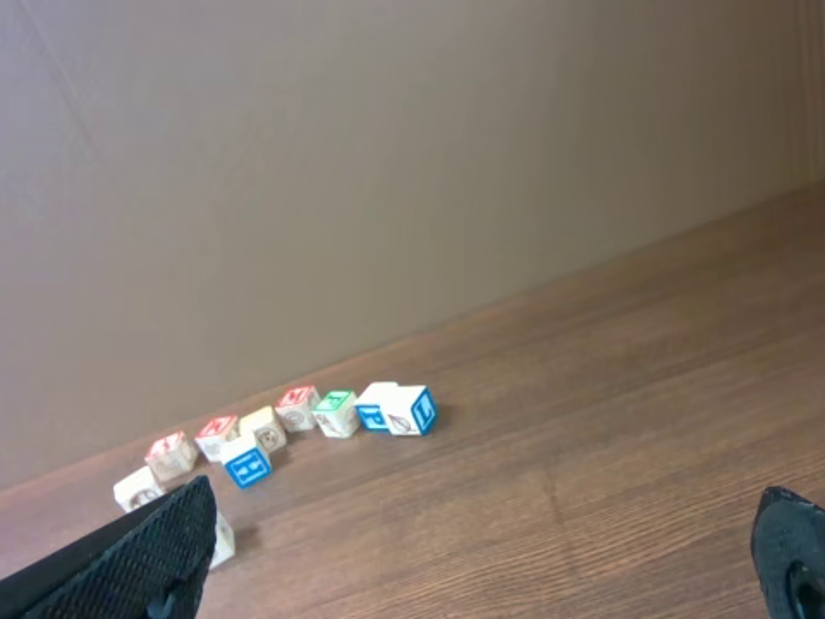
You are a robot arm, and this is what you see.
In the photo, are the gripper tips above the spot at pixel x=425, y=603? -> Yes.
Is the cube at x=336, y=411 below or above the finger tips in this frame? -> Above.
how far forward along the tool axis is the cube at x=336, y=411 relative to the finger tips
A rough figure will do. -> Approx. 33 cm.
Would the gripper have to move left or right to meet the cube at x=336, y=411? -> Left.
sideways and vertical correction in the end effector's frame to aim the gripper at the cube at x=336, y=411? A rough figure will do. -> Left: 13 cm / down: 21 cm.
